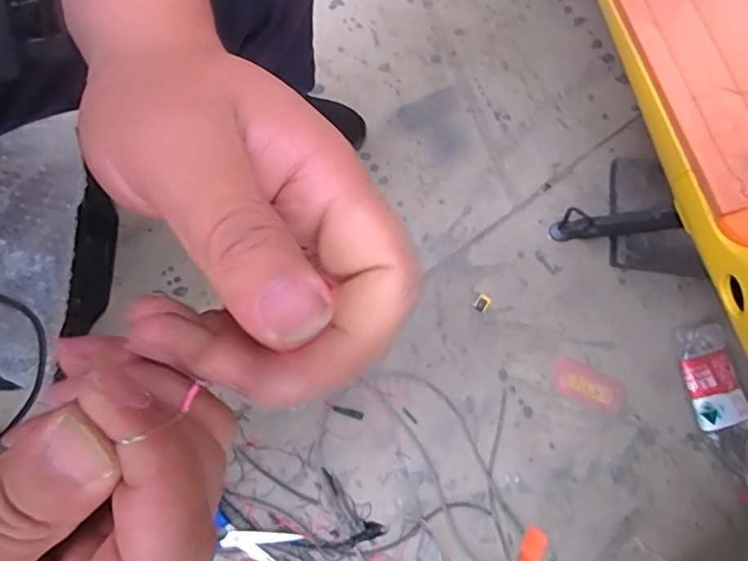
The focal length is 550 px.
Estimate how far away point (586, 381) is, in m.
0.711
